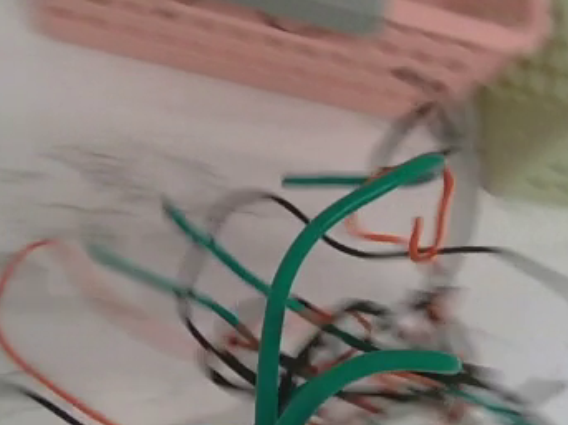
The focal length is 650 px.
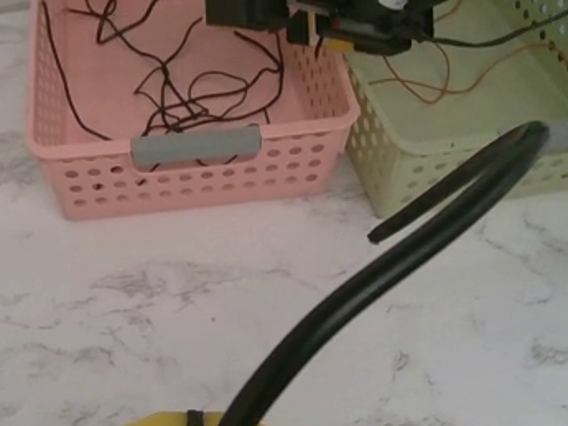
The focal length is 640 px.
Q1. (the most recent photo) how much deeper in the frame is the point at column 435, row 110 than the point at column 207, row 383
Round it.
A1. It's 16 cm deeper.

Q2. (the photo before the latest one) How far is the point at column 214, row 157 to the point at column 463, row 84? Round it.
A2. ~11 cm

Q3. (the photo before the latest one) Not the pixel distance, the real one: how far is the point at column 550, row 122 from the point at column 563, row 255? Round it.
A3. About 8 cm, straight-line.

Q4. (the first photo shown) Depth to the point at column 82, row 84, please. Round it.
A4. Looks like 29 cm.

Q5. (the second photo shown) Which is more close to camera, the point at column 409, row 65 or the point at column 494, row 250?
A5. The point at column 494, row 250.

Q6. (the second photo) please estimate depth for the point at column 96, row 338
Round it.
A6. That's 39 cm.

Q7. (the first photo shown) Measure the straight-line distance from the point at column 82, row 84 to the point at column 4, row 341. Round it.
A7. That's roughly 12 cm.

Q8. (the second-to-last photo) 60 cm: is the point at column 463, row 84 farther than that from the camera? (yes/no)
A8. No

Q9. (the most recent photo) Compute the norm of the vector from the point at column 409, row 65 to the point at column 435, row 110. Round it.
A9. Looks like 6 cm.

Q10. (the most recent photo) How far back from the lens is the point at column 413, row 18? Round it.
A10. Estimated at 36 cm.

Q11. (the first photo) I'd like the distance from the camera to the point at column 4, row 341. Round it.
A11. Depth: 24 cm.

